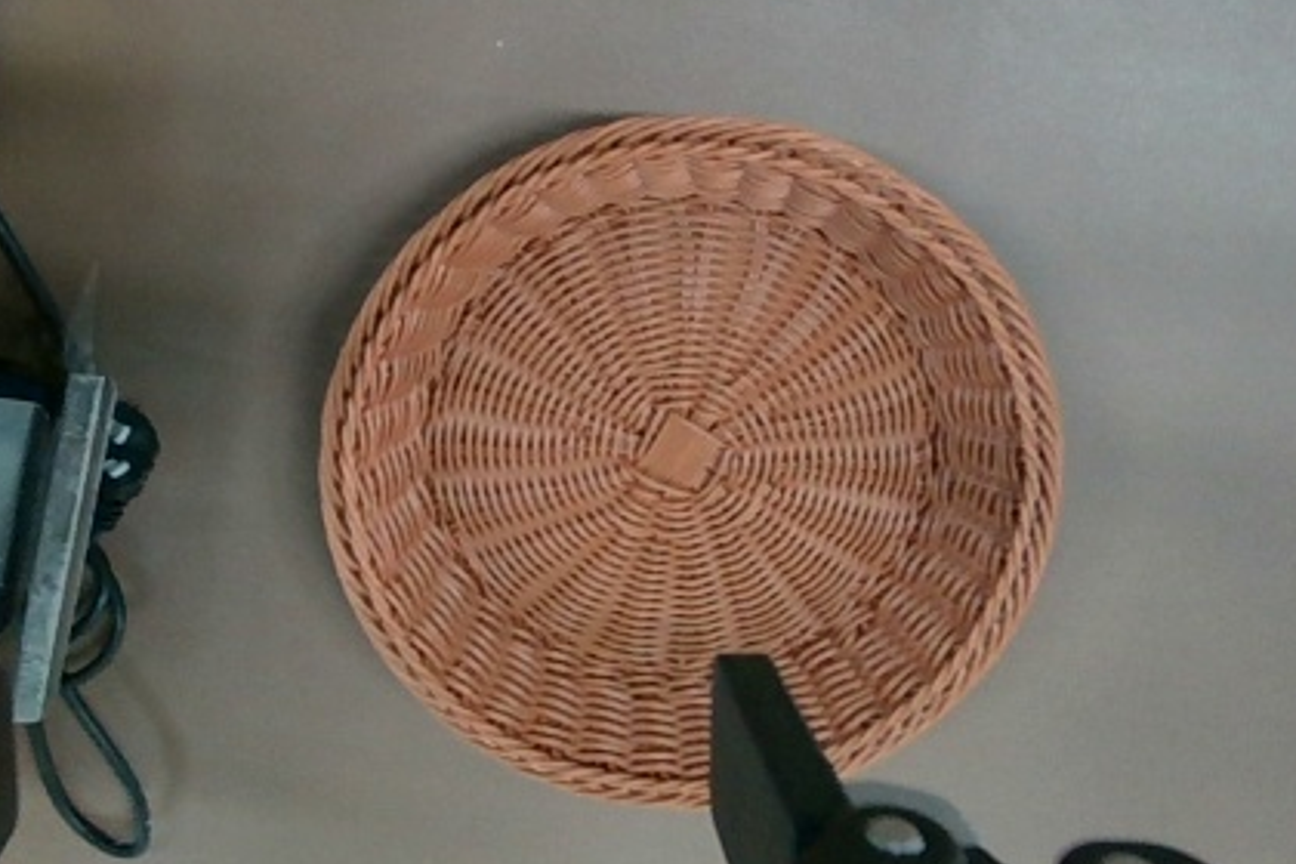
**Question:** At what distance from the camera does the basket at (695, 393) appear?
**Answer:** 50.9 cm

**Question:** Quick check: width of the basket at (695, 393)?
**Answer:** 29.0 cm

